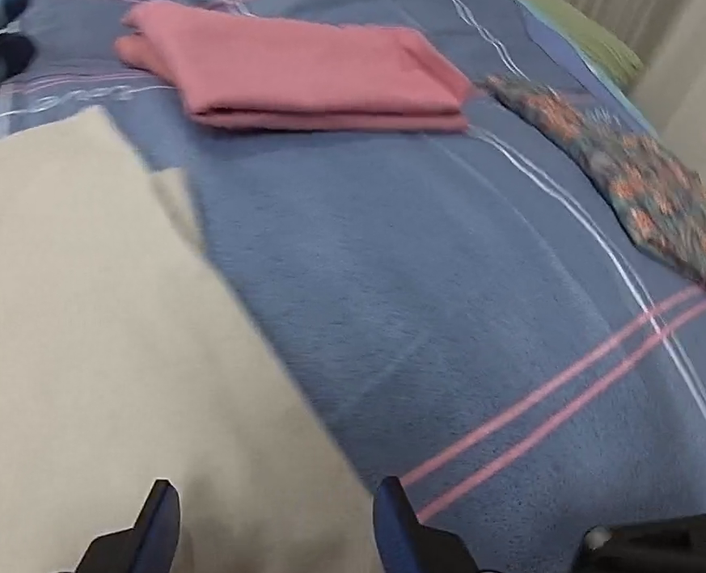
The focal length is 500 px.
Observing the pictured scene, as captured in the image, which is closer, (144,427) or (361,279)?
(144,427)

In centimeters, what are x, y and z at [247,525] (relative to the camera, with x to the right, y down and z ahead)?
(-2.9, 6.7, 12.6)

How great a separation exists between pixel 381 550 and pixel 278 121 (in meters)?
0.219

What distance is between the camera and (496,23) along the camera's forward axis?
662 mm

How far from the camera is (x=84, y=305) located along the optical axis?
15.3 centimetres

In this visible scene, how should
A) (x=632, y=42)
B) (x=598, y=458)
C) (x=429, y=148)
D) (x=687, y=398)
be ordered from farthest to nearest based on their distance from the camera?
1. (x=632, y=42)
2. (x=429, y=148)
3. (x=687, y=398)
4. (x=598, y=458)

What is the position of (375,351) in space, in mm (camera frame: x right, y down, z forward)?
(9, 25, 190)

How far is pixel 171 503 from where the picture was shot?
10.4cm

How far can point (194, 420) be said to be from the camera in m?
0.140

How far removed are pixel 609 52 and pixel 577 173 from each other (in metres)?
0.599

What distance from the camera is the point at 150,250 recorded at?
17.5 centimetres

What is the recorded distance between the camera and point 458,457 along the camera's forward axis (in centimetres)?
17.3

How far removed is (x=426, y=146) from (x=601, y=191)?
0.147m

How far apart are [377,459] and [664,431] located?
162 millimetres

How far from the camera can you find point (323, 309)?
195mm

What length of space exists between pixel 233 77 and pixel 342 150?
7.3cm

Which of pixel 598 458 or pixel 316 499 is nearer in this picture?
pixel 316 499

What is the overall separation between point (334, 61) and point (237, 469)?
0.263 meters

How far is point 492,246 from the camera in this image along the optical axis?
25.4 centimetres

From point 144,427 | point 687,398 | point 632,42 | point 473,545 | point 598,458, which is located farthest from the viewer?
point 632,42

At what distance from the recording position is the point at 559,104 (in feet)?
1.487

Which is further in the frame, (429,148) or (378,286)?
(429,148)

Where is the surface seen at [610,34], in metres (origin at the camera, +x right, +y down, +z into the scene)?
(0.511, -0.505, 0.786)
